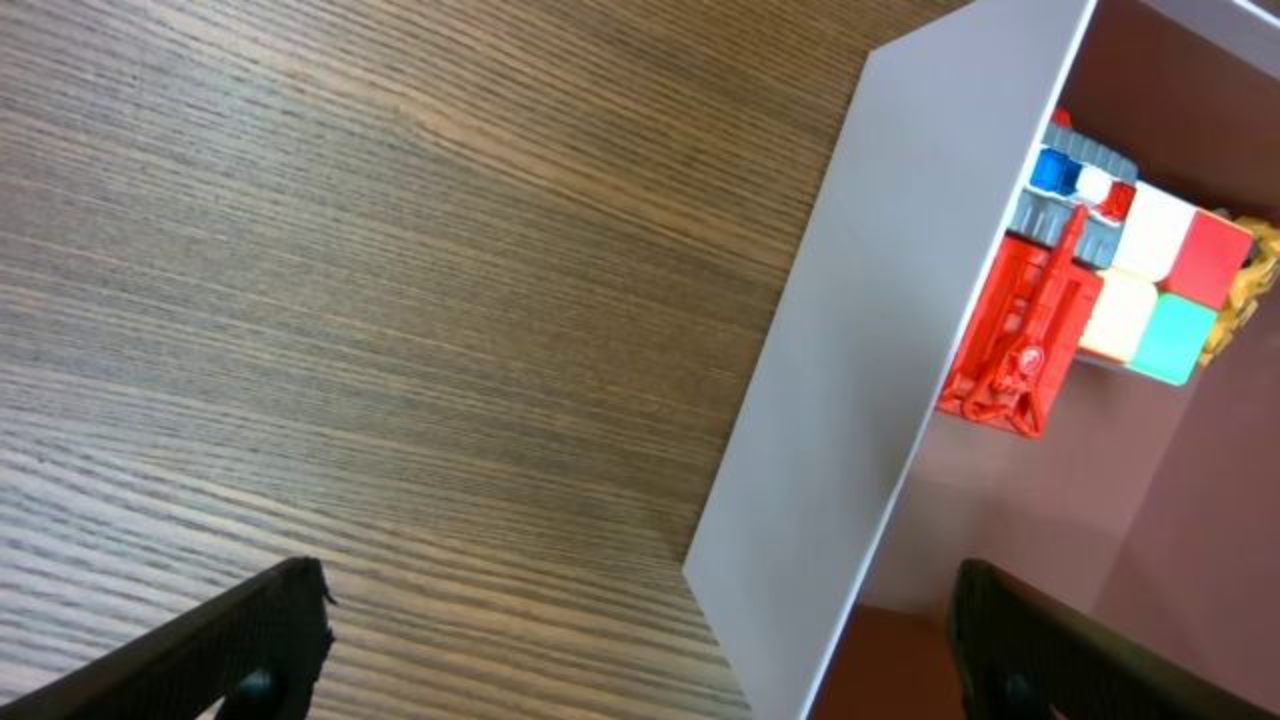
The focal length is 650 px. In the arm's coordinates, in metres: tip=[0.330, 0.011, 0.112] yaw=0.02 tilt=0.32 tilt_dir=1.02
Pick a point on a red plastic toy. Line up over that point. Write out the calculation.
Red plastic toy: pixel (1037, 299)
Spot straight below the gripper: (571, 393)
Offset right in the picture ≈ 0.111 m
Offset up in the picture ≈ 0.037 m
Picture right, in the arm's axes = (cos(yaw), sin(yaw)) = (cos(0.02), sin(0.02)) = (1.000, 0.020)
Picture up, in the arm's axes = (-sin(yaw), cos(yaw)) = (-0.020, 1.000)
Move = offset right × picture right + offset up × picture up = 0.111 × (1.000, 0.020) + 0.037 × (-0.020, 1.000) = (0.110, 0.039) m
Goal = tip + move = (0.330, 0.011) + (0.110, 0.039) = (0.440, 0.050) m
Distance to move = √(0.110² + 0.039²) = 0.117 m
Lined up before moving (within 0.02 m)? 0.117 ≥ 0.02, so no
